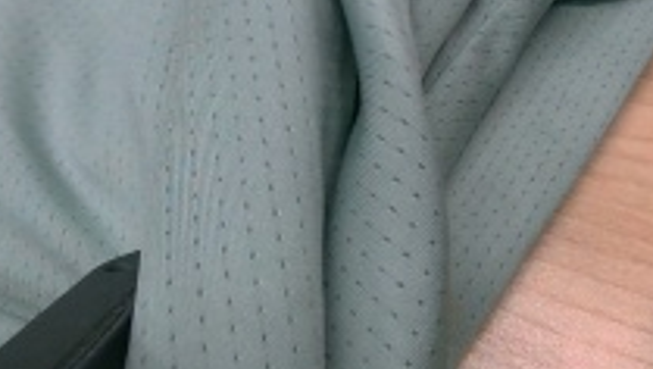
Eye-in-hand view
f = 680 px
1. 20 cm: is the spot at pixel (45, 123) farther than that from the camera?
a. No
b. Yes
a. No
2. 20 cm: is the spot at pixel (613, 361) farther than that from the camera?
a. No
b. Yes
a. No
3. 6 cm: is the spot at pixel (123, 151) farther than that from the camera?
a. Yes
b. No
a. Yes
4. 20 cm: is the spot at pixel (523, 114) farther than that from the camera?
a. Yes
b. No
b. No
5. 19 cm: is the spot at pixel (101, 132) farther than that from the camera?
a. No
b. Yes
a. No
